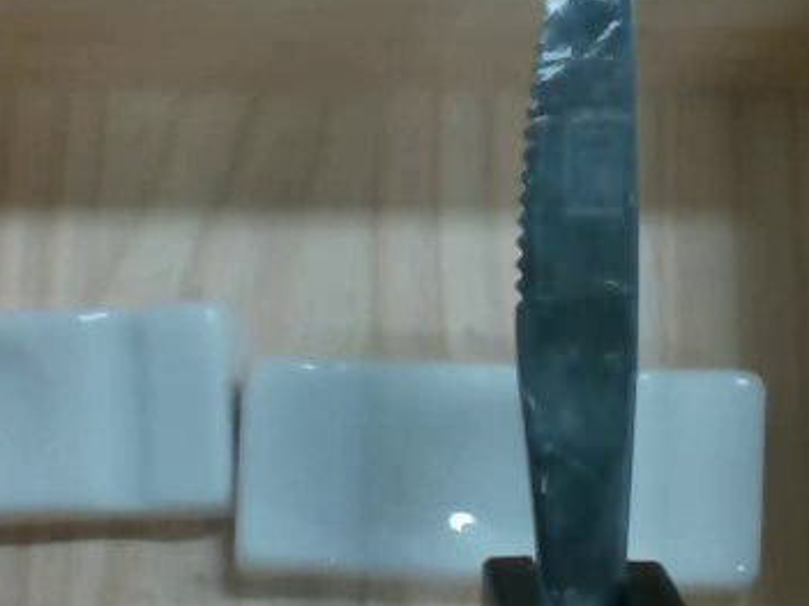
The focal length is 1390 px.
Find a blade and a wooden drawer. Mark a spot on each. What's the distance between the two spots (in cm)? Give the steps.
Blade: pixel (579, 201), depth ≈ 17.2 cm
Wooden drawer: pixel (97, 70), depth ≈ 30.6 cm
Gap in the image plane ≈ 9.5 cm
Depth gap = 30.6 - 17.2 = 13.4 cm
Distance = √(gap in the image plane² + depth gap²) = √(9.5² + 13.4²) = 16.4 cm
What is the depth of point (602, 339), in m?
0.173
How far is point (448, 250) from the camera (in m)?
0.304
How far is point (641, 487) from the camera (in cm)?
27.3
